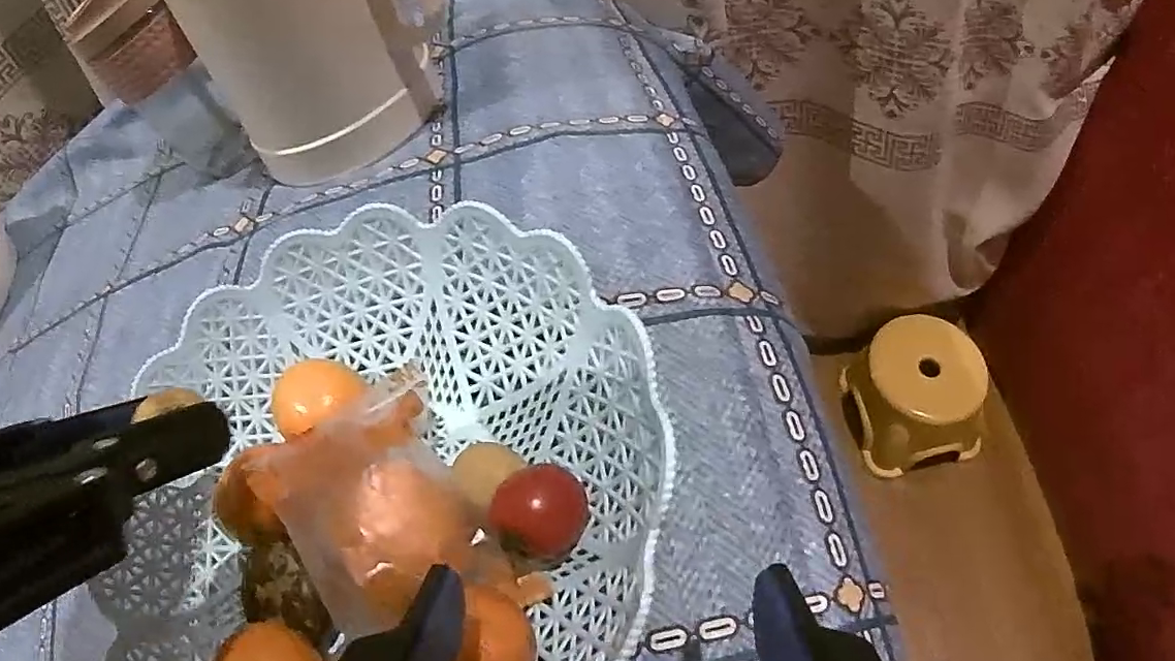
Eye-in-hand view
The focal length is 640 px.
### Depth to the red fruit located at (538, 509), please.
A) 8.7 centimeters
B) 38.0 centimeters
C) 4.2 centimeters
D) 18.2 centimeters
D)

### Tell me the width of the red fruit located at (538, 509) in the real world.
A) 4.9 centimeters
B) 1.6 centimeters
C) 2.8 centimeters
C)

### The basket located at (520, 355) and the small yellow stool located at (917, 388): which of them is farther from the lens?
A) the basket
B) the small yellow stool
B)

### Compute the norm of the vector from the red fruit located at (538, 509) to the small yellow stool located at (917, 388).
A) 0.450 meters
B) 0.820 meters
B)

